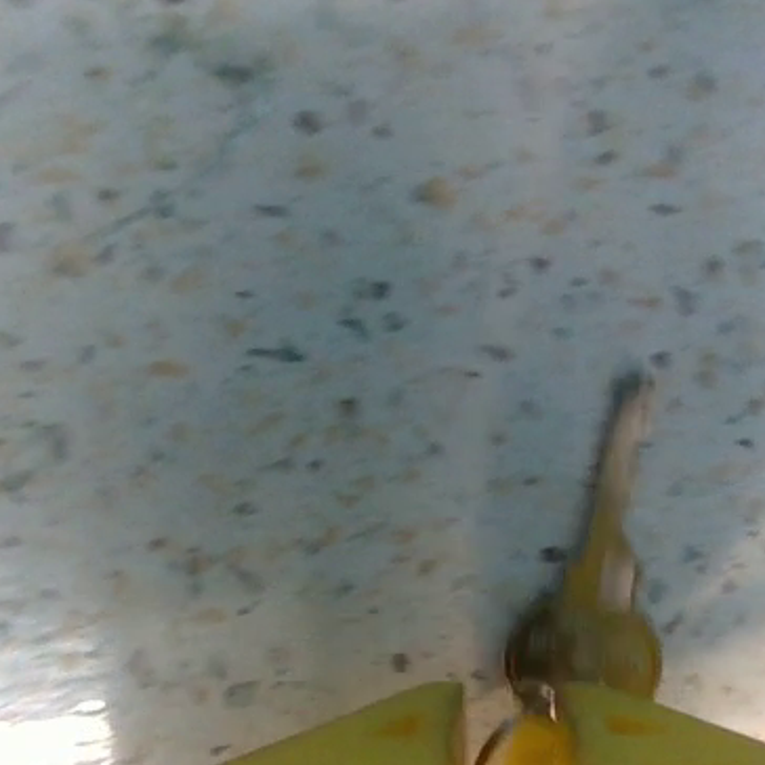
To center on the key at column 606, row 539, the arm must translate right.
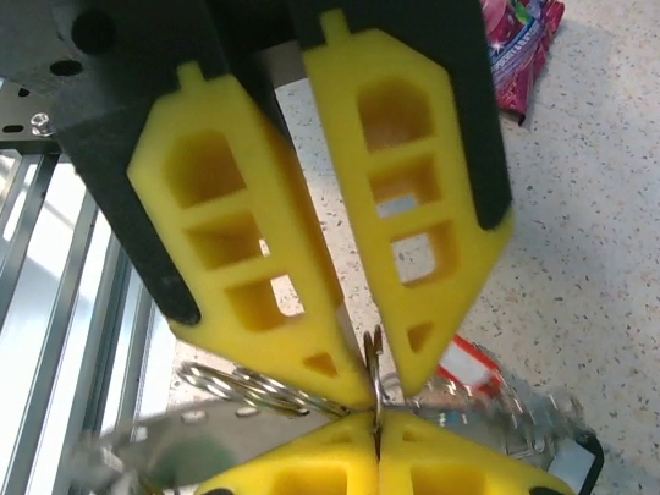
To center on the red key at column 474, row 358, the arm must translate right.
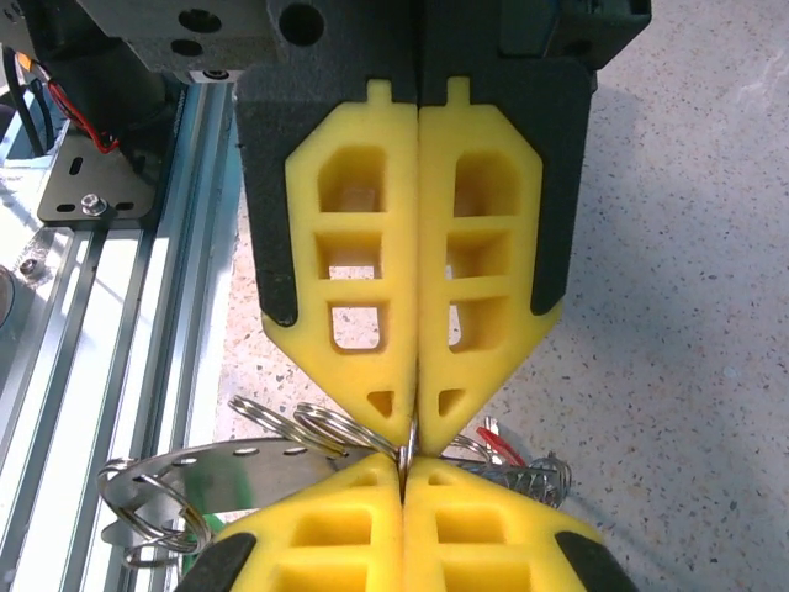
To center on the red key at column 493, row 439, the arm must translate right.
